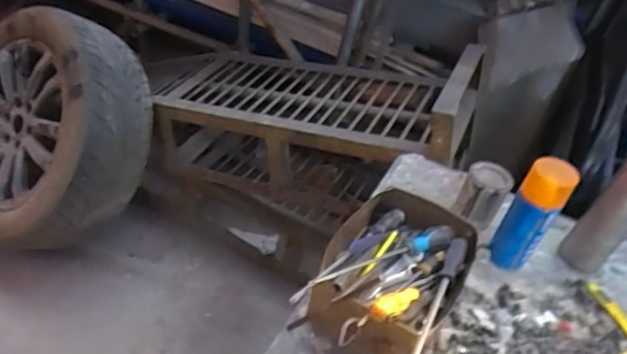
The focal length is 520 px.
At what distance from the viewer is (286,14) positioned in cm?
199.0

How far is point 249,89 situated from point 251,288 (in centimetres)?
62.3

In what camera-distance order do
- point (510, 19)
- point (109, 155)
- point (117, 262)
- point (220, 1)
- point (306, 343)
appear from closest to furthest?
1. point (306, 343)
2. point (109, 155)
3. point (117, 262)
4. point (510, 19)
5. point (220, 1)

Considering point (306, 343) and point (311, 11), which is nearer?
point (306, 343)

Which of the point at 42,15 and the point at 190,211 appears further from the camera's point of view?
the point at 190,211

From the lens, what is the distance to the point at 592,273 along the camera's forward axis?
3.090ft

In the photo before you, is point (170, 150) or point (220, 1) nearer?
point (170, 150)

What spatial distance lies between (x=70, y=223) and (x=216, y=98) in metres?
0.573

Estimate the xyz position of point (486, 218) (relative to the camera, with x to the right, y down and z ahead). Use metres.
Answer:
(0.301, 0.072, 0.960)

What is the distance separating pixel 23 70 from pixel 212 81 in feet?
1.853

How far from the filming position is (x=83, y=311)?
1525 mm

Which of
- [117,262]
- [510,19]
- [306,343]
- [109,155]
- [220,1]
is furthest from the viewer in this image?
[220,1]

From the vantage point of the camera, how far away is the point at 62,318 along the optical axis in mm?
1488

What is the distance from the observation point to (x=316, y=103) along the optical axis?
1.527m

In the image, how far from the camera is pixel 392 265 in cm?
80.7

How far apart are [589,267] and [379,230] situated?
0.386m

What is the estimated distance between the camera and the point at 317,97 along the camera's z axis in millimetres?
1568

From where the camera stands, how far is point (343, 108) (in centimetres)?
152.7

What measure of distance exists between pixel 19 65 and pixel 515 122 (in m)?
1.709

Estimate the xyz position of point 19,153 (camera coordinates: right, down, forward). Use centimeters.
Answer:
(-84.3, -6.7, 142.5)

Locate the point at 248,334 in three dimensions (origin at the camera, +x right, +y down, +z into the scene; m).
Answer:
(-0.193, 0.458, 1.529)

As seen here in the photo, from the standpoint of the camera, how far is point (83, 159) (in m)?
1.332

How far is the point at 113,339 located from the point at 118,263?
26.0 centimetres
